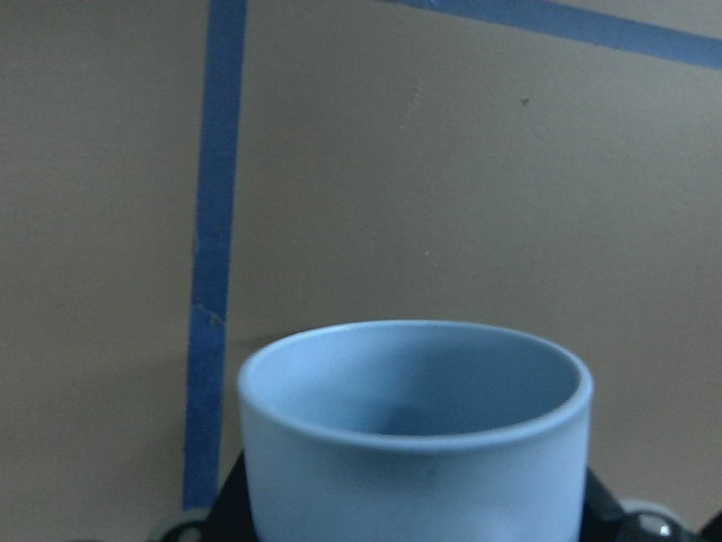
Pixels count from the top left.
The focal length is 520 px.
The depth of the point at 677,311 is 19.1 centimeters.
The camera sees the point at 696,286 at a depth of 19.1 centimeters.
Going straight from the point at 369,186 to the point at 677,311 covers 12.4 centimeters.
Out of the point at 659,325 and the point at 439,398, closest to the camera is the point at 439,398.
Straight-line distance, the point at 696,286 to the point at 439,398: 11.0 centimeters.
Measured from the camera, the point at 540,198 is 17.3 centimeters away.
distance from the point at 498,438 to the point at 659,325 is roughly 10.8 centimeters
